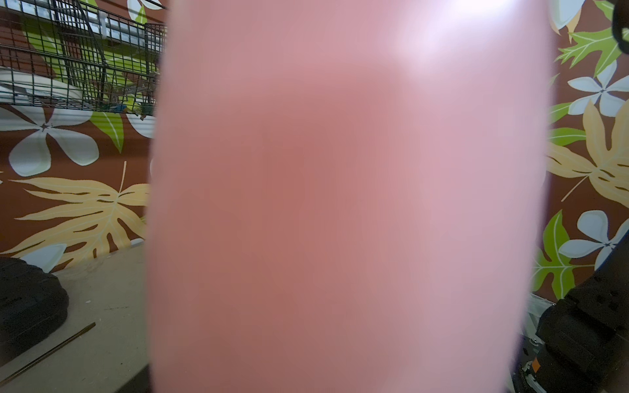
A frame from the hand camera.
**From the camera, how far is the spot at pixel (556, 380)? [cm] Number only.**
31.7

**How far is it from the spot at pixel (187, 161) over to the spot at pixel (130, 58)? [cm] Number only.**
52.0

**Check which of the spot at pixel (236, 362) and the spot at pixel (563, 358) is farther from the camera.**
spot at pixel (563, 358)

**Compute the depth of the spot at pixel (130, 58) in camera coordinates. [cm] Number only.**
40.1

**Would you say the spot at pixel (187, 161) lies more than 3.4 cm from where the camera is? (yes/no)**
yes

